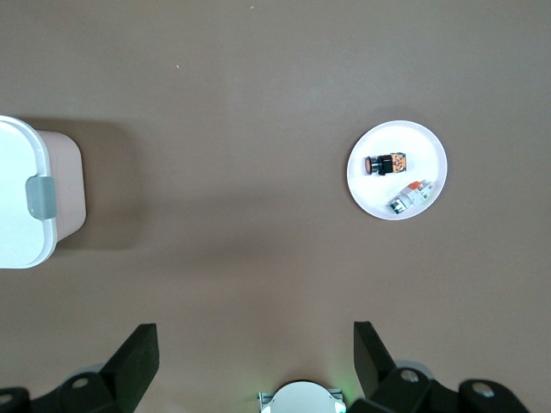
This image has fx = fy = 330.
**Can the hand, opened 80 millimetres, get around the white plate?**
no

